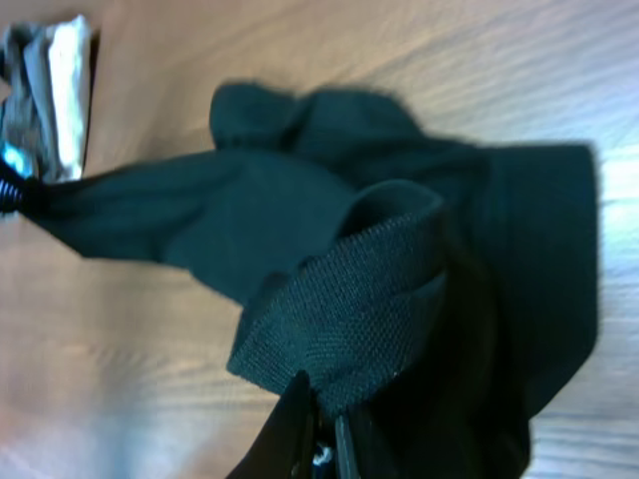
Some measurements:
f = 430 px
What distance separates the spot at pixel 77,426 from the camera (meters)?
0.624 meters
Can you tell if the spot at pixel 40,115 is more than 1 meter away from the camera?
no
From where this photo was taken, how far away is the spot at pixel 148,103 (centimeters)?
59.4 centimeters
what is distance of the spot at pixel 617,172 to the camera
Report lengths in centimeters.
27.2 centimeters
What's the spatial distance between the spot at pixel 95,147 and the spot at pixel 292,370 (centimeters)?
69.3 centimeters
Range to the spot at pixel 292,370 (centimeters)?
9.2 centimeters
